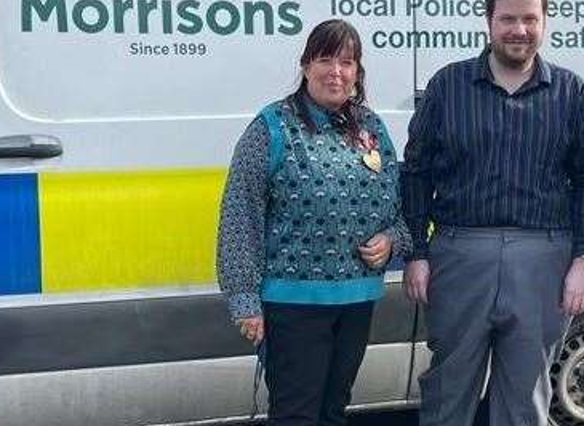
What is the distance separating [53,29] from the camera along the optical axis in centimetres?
352

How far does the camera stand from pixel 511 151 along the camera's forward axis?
3506 millimetres

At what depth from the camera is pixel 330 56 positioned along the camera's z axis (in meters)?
3.27

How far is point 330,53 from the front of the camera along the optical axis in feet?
10.7

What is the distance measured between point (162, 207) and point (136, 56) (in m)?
0.49

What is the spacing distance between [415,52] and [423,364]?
1111mm

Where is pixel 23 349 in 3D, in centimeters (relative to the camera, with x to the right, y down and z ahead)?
(-84, 43, 358)

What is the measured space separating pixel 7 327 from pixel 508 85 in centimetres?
171

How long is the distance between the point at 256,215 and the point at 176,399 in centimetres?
84

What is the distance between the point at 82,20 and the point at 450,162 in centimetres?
123

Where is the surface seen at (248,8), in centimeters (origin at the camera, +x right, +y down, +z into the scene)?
(-14, -67, 373)

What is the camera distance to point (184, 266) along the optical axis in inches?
147

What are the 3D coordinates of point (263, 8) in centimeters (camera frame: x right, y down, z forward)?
(-9, -67, 375)

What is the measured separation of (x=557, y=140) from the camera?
11.6 ft

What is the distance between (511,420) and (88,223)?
149 centimetres

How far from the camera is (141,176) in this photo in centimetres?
363

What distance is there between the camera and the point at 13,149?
3.47 metres

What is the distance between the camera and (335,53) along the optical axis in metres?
3.27
